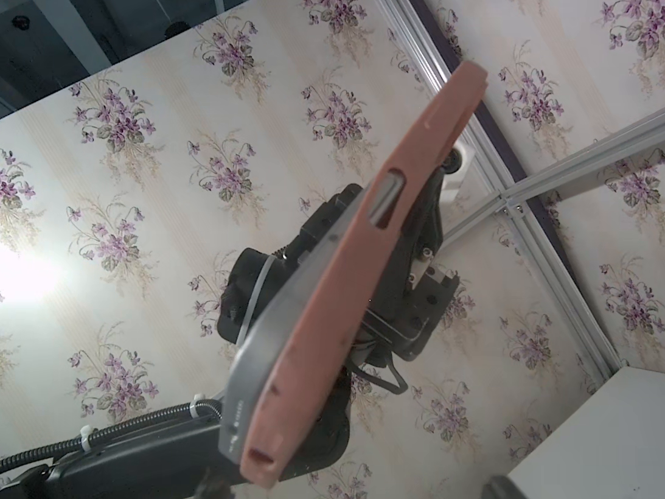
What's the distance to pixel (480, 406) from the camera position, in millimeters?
Pixel (480, 406) has a depth from the camera of 768 millimeters.
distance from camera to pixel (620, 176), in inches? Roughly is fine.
Looking through the camera, pixel (620, 176) is about 25 inches away.
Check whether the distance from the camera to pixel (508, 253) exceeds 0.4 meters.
Yes.
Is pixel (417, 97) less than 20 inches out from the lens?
No.
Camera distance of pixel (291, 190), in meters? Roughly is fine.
In camera coordinates, pixel (291, 190) has a depth of 0.76 meters.
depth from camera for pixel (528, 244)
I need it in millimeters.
The estimated depth of pixel (528, 244) from the camera is 801 millimeters.
